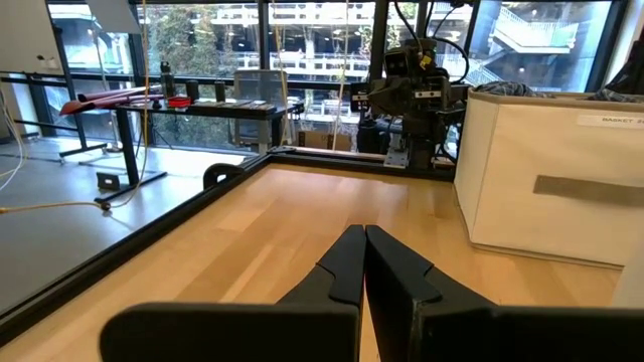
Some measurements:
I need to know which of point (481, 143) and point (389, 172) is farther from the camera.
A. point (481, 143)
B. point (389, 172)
B.
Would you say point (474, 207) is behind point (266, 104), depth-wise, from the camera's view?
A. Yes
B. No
B.
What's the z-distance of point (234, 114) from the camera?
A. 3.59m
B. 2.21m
B.
